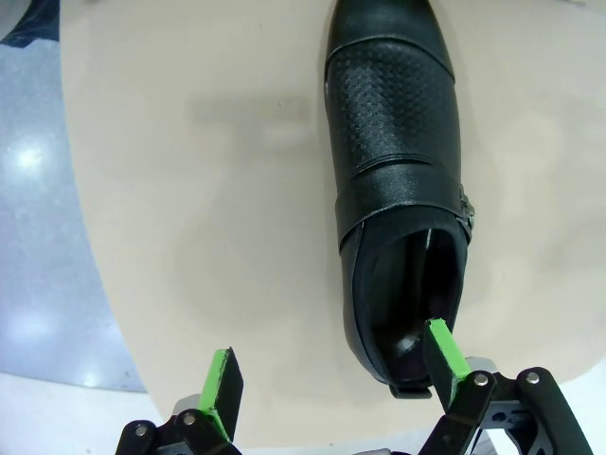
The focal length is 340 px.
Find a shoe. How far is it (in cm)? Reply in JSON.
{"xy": [404, 210], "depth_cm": 16.0}
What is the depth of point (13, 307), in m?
1.32
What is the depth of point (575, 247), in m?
0.28
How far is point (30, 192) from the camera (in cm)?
110.9
